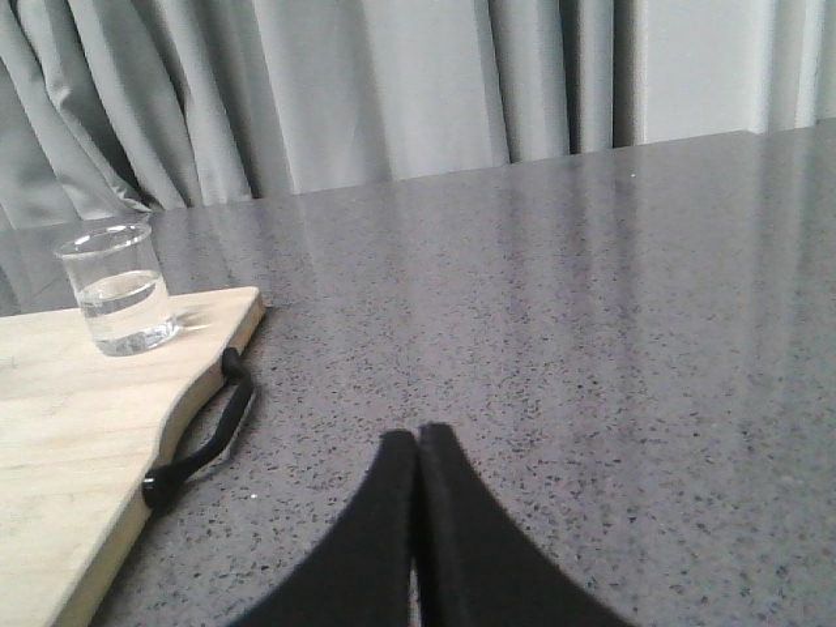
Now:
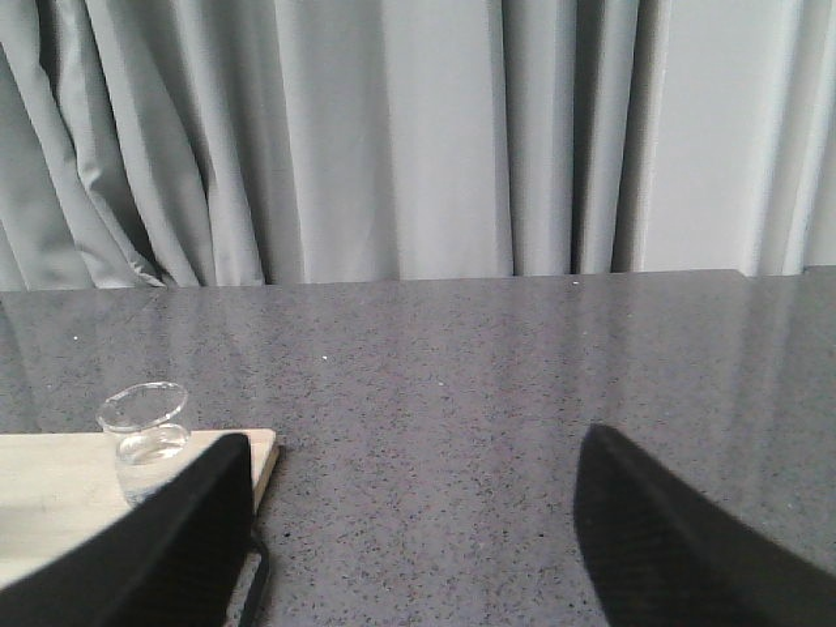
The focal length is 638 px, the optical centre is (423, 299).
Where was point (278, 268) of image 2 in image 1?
[266, 183]
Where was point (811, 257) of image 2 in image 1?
[825, 110]
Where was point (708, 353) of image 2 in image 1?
[720, 191]
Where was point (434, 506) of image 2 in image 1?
[430, 331]
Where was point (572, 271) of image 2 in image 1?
[572, 151]
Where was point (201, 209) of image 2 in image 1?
[179, 126]
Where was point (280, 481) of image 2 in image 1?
[266, 331]
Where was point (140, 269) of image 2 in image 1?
[123, 194]
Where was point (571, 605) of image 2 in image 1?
[580, 385]
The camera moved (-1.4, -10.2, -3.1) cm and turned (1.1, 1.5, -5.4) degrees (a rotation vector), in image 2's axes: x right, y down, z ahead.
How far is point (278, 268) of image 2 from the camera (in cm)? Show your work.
In image 1: (266, 183)
Lens distortion: small
Corrected for the turn = (266, 183) rotated by (-1.1, -1.5, 5.4) degrees = (260, 180)
Shift in y = 180 - 268 = -88 px
Pixels from centre = 180 - 299 = -119 px
Depth = (focal length · move down - pixels from centre · move ahead) / shift = (638 · (-10.2) - (-119) · (-3.1)) / (-88) = (-6507.6 - 368.9) / (-88) = -6876.5 / (-88) = 78.1 cm
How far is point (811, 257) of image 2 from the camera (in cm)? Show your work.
In image 1: (825, 110)
Lens distortion: small
Corrected for the turn = (825, 110) rotated by (-1.1, -1.5, 5.4) degrees = (815, 163)
Shift in y = 163 - 257 = -94 px
Pixels from centre = 163 - 299 = -136 px
Depth = (focal length · move down - pixels from centre · move ahead) / shift = (638 · (-10.2) - (-136) · (-3.1)) / (-94) = (-6507.6 - 421.6) / (-94) = -6929.2 / (-94) = 73.7 cm
